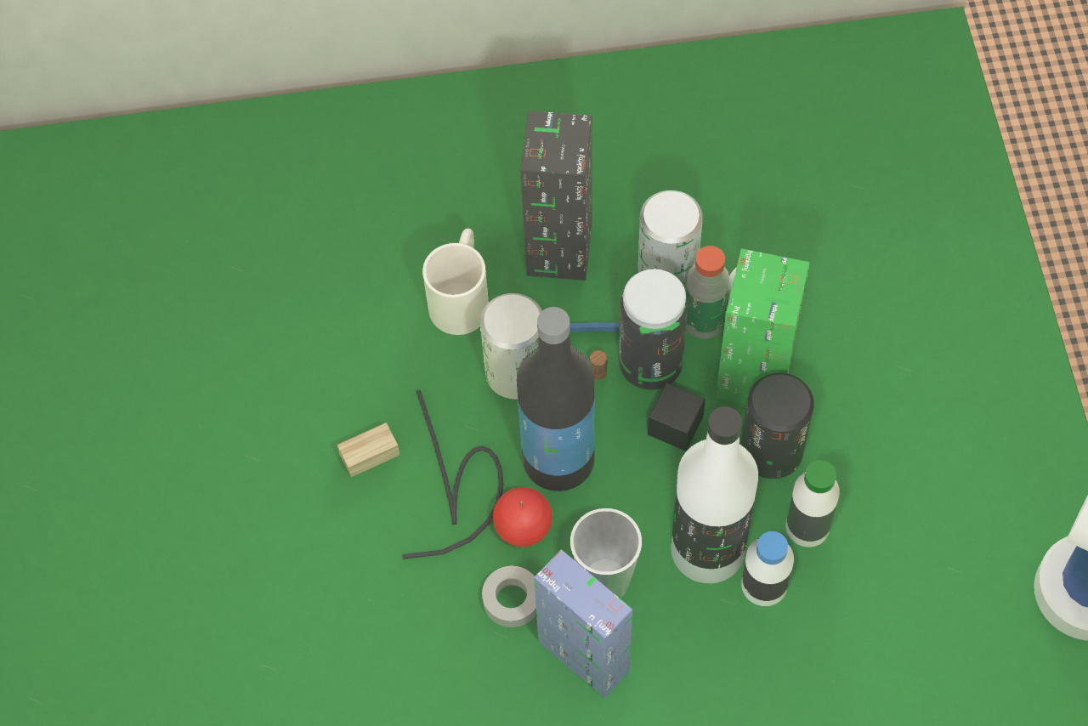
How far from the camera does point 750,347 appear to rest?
6.524ft

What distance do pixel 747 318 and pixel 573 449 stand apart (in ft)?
0.717

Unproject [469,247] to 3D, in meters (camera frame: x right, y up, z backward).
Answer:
(-0.079, 0.123, -2.104)

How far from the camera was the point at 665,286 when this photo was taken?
200.0 centimetres

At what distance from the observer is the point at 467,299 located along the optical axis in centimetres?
208.8

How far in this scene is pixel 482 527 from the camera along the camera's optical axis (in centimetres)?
203.9

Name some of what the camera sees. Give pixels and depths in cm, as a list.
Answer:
- bottle (767, 569): 192.6 cm
- can (507, 339): 200.8 cm

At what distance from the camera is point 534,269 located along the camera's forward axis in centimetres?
216.8

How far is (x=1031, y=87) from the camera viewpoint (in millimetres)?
3268

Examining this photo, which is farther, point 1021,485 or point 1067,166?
point 1067,166

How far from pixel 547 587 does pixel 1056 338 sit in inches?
26.54

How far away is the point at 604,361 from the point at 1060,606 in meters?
0.527

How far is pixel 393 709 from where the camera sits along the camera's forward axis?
1957mm

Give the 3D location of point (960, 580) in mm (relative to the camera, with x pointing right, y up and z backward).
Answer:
(423, -221, -2006)

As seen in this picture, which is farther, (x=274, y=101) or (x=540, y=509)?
(x=274, y=101)

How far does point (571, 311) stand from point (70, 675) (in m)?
0.652

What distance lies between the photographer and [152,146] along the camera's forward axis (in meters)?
2.273

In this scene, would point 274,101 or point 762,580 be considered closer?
point 762,580
